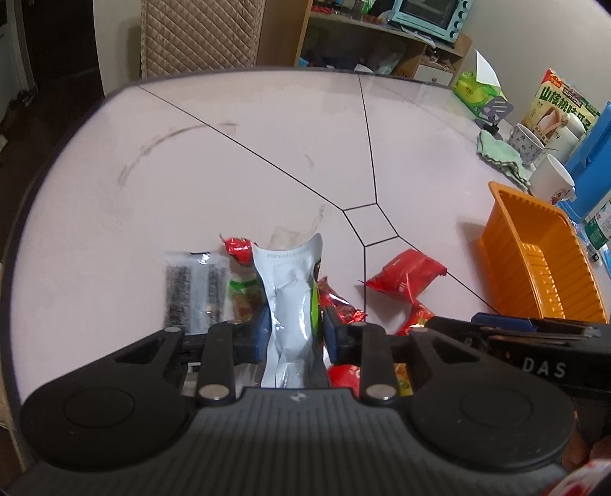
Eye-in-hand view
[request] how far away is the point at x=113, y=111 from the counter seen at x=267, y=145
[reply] about 24 centimetres
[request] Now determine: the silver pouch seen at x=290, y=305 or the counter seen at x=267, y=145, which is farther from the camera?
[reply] the counter
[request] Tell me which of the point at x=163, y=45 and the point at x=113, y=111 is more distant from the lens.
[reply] the point at x=163, y=45
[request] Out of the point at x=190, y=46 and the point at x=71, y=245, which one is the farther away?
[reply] the point at x=190, y=46
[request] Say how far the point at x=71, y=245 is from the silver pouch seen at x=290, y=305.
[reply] about 21 centimetres
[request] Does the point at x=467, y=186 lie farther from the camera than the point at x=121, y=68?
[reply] no
